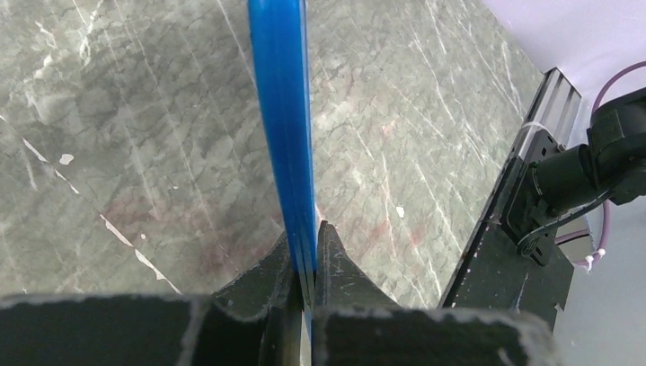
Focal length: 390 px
(1) How far are pixel 113,250 and pixel 181,226 from each other, in millimeters?
Solution: 39
(2) State how much farther from the camera pixel 460,276 is than pixel 181,226. In millimeters, please.
Solution: 103
(3) nearer the camera? pixel 585,220 or pixel 334,202
Solution: pixel 334,202
(4) Q: distance between pixel 334,202 and pixel 460,276, in millimeters?
Solution: 138
(5) Estimate the camera's range to pixel 113,250. In millimeters, please.
Solution: 216
(6) From the viewpoint of this shot, is pixel 57,102 under 90 mm away? (yes/no)
Solution: no
(7) I want to know how far pixel 641,119 is from the camera. In millimeters, please.
Solution: 345
